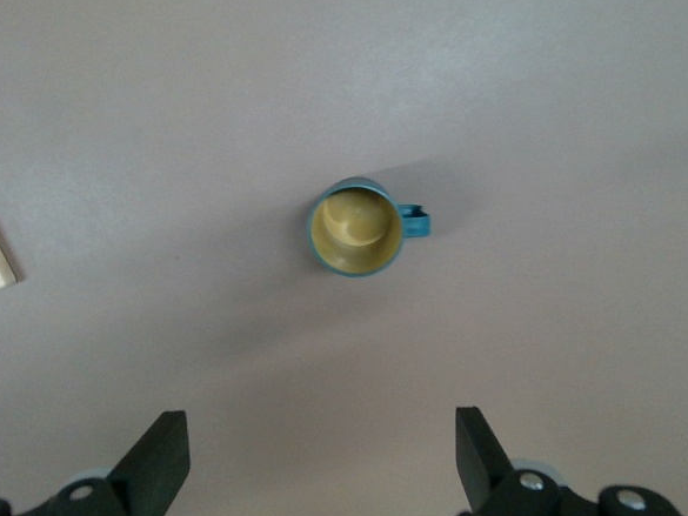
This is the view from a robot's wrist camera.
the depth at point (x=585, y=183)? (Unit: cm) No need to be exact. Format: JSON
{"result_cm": 46}
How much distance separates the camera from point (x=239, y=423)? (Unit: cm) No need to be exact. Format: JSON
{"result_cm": 56}
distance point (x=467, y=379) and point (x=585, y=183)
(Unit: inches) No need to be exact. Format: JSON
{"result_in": 10}
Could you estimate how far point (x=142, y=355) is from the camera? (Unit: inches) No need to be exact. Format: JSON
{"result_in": 21}
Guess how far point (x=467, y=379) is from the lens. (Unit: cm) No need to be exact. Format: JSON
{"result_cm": 53}
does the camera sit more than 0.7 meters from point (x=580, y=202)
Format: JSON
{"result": false}
